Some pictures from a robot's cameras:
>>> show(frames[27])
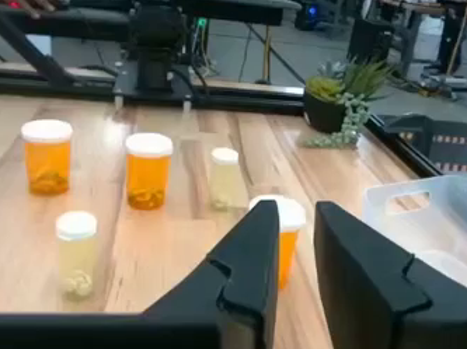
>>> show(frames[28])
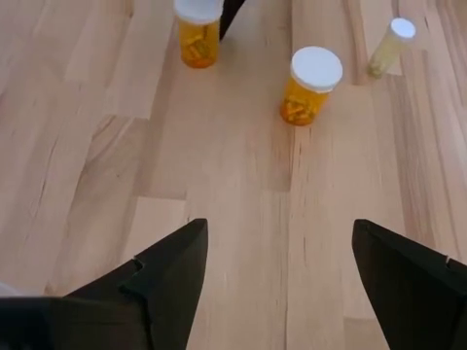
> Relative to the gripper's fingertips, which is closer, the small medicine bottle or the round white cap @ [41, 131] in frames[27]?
small medicine bottle
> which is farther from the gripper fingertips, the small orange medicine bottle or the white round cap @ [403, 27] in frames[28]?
white round cap
